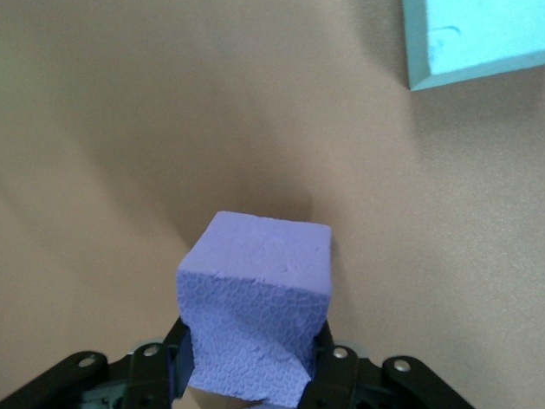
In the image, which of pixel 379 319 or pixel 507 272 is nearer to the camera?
pixel 507 272

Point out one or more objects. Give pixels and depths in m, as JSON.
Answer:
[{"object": "purple foam cube", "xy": [256, 312], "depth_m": 0.121}]

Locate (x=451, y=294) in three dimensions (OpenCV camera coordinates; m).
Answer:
(0.099, 0.049, 0.182)

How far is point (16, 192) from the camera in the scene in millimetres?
244

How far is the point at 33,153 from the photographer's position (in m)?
0.232

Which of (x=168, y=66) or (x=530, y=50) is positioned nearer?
(x=530, y=50)

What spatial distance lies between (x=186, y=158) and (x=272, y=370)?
130 mm

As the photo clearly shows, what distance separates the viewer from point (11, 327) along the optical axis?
0.916ft

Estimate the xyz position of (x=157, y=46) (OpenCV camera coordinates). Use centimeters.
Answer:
(-6.6, -9.0, 19.2)

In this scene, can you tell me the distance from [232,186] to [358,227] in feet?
0.251

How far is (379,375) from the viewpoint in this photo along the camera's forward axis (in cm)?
11.0

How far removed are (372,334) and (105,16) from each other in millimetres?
244

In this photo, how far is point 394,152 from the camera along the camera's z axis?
17.4cm

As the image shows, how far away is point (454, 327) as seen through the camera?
0.186 meters

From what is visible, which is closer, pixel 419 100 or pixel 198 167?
pixel 419 100

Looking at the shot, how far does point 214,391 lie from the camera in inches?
5.34

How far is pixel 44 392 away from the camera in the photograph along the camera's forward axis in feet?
0.304
